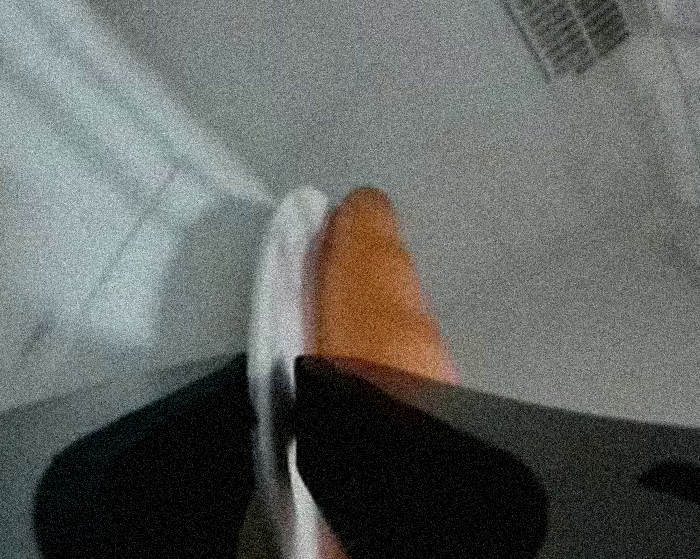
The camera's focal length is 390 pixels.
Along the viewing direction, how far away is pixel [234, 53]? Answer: Estimated at 14.8cm.
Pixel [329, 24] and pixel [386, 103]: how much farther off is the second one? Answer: Just about 2.6cm.
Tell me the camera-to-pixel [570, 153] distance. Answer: I'd estimate 19.5cm.
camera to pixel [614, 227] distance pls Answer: Roughly 23.0cm from the viewpoint.
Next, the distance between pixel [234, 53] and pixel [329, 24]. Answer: Approximately 4.4cm.
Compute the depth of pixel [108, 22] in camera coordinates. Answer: Roughly 12.9cm from the viewpoint.
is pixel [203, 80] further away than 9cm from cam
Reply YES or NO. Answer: YES.
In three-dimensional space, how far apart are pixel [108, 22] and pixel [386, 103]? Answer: I get 13.6cm.
